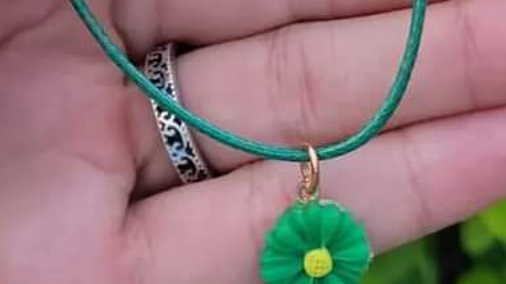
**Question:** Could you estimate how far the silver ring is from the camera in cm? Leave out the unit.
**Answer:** 27.2

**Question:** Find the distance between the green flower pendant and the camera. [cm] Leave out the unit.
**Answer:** 25.4

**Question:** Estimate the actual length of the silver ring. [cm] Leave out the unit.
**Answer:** 2.0

